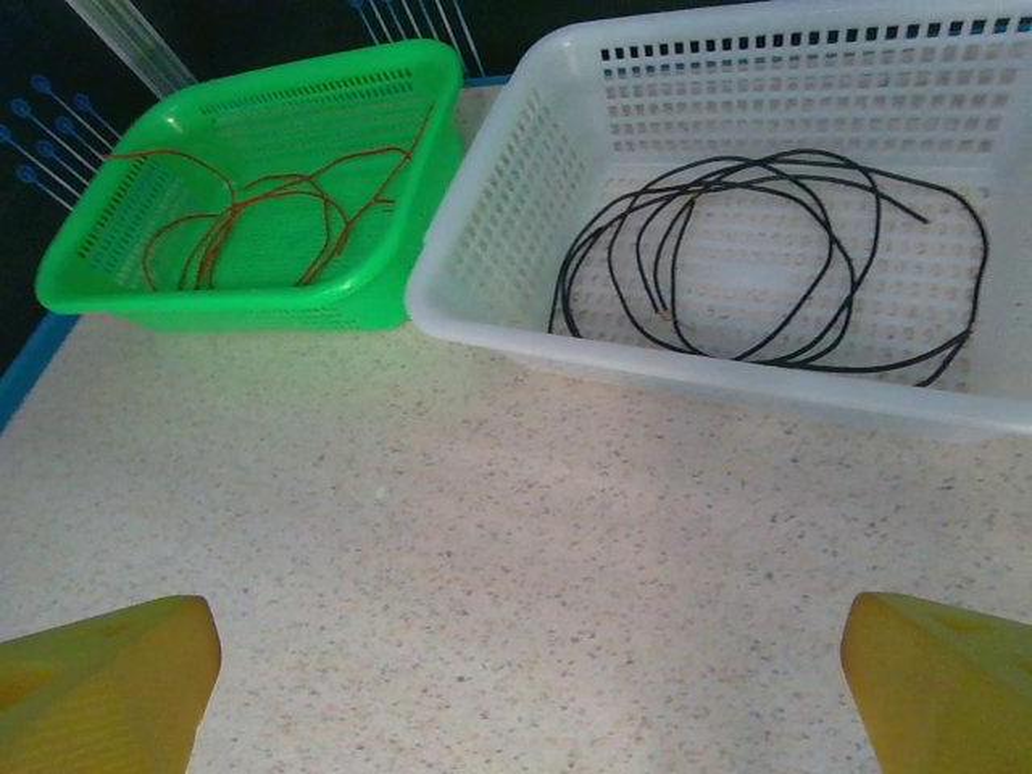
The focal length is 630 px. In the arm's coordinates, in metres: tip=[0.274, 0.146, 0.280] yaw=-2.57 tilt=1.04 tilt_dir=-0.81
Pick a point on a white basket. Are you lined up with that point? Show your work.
White basket: pixel (919, 92)
Going straight down, the gripper lands at: (697, 732)
Error right in the picture ≈ 0.191 m
Error up in the picture ≈ 0.340 m
Picture right, in the arm's axes = (cos(yaw), sin(yaw)) = (cos(-2.57), sin(-2.57)) = (-0.841, -0.541)
Picture up, in the arm's axes = (-sin(yaw), cos(yaw)) = (0.541, -0.841)
Move = error right × picture right + error up × picture up = 0.191 × (-0.841, -0.541) + 0.340 × (0.541, -0.841) = (0.023, -0.389) m
New position = tip + move = (0.274, 0.146) + (0.023, -0.389) = (0.297, -0.243) m
Length of the move = √(0.023² + (-0.389)²) = 0.390 m
Lined up (within 0.02 m)? 0.390 ≥ 0.02, so no
